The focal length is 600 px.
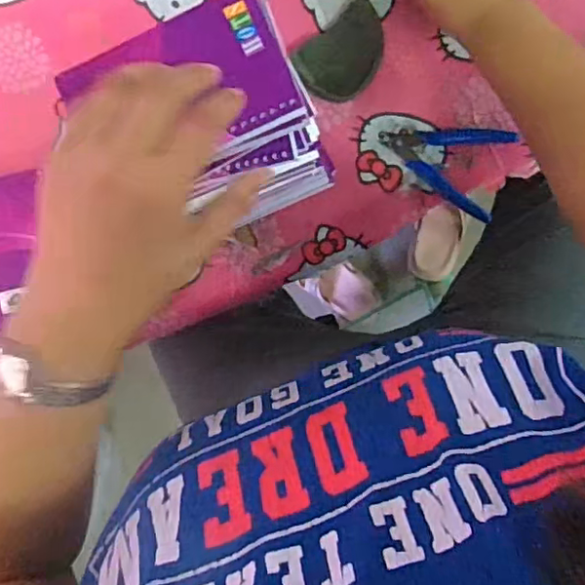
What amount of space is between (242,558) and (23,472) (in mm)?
160

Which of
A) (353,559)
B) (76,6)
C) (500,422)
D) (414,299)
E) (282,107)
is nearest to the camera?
(353,559)

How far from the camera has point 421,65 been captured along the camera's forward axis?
554mm

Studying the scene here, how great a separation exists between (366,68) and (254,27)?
0.219 metres

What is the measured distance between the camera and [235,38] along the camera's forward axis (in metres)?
0.359

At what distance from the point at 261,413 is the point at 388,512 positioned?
0.329 feet

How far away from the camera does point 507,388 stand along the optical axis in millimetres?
281

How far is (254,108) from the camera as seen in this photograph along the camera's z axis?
361 mm

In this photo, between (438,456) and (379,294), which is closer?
(438,456)

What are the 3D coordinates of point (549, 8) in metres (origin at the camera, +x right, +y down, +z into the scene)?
(0.233, -0.257, 0.534)

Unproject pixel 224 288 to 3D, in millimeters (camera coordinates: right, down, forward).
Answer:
(-65, -4, 586)

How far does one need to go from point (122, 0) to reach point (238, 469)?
19.09 inches

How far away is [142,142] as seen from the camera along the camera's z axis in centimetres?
28.2

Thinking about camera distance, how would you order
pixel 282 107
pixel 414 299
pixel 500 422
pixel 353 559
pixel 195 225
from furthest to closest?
pixel 414 299 > pixel 282 107 > pixel 195 225 > pixel 500 422 > pixel 353 559

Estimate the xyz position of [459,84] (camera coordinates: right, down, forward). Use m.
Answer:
(0.155, -0.192, 0.549)

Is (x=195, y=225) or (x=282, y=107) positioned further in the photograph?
(x=282, y=107)

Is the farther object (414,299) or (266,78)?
(414,299)

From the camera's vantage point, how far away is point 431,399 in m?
0.286

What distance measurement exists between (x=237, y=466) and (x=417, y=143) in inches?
14.46

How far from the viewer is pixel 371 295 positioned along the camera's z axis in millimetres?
1270

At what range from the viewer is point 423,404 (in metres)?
0.285

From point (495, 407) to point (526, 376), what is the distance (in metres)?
0.024

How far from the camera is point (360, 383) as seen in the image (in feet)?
1.034
